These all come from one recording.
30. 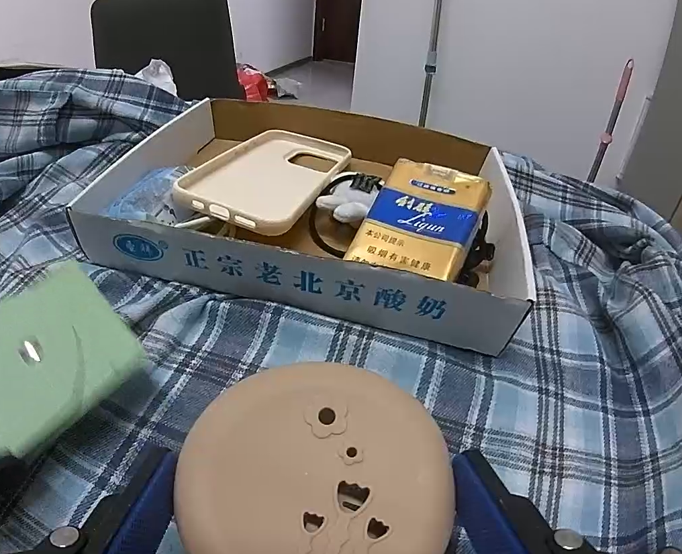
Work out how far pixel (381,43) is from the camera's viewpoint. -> It's roughly 119.0 centimetres from the lens.
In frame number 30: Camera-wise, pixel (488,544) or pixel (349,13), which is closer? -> Looks like pixel (488,544).
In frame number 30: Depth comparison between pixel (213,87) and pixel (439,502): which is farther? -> Pixel (213,87), I'd say.
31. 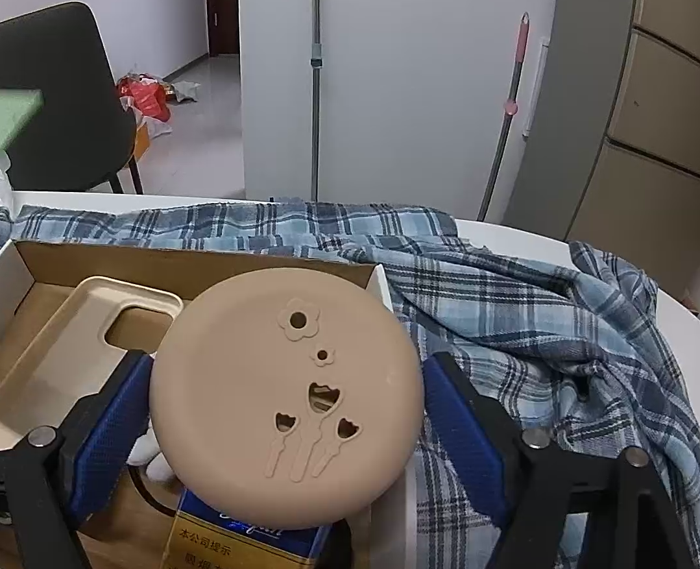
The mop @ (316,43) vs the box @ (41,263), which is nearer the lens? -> Should be the box.
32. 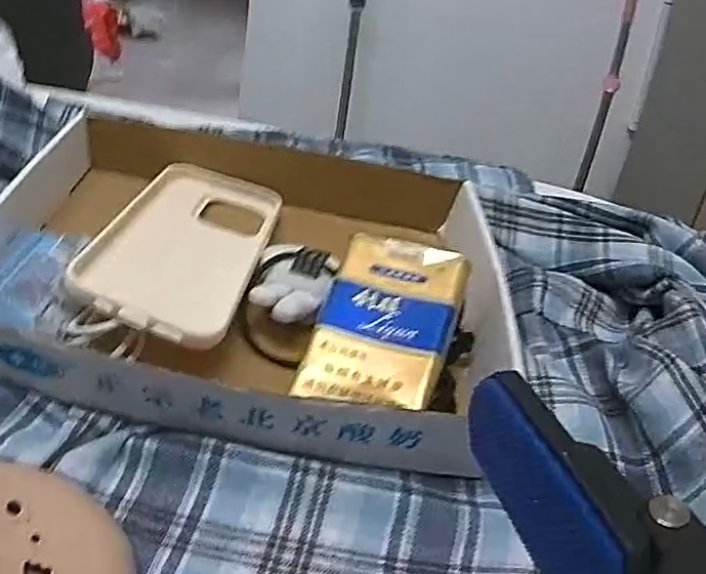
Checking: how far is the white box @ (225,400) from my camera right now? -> Close to 22.2 centimetres.
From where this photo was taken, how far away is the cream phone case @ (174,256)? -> About 29.6 centimetres from the camera.
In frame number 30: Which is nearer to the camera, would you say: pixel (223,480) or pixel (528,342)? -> Pixel (223,480), I think.
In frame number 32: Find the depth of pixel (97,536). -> It's 17.8 centimetres away.
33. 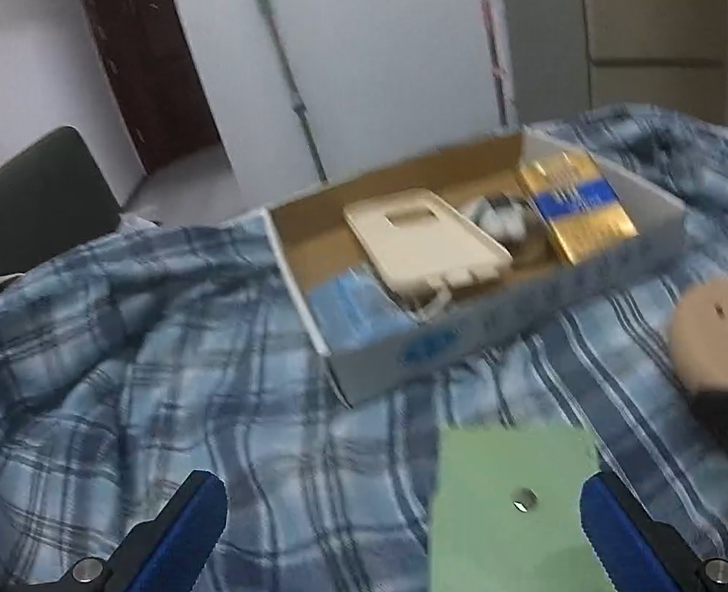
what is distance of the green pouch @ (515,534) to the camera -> It's roughly 14.0 centimetres from the lens.
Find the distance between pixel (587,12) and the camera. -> I'd estimate 81.0 centimetres.
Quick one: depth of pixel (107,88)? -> 321.7 centimetres or so.
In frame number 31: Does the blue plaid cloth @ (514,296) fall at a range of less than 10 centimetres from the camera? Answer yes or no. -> no
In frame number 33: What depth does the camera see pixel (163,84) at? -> It's roughly 336.3 centimetres from the lens.
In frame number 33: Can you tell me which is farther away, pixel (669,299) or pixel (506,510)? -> Pixel (669,299) lies farther out.
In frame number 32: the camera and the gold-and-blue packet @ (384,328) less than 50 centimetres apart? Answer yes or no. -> yes
